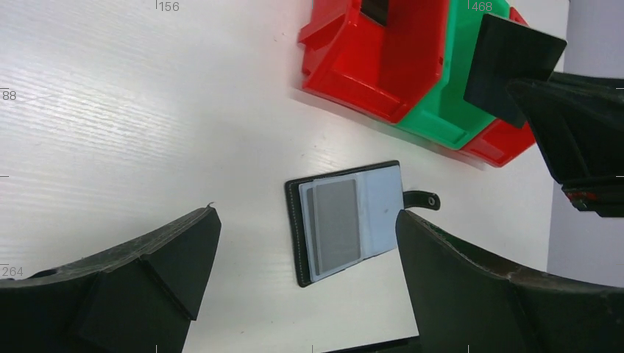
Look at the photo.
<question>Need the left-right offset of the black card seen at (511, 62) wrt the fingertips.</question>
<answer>14.0 cm right</answer>
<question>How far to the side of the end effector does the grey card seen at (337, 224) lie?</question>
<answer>2.5 cm right</answer>
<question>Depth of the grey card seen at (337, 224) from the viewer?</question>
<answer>approx. 32.1 cm</answer>
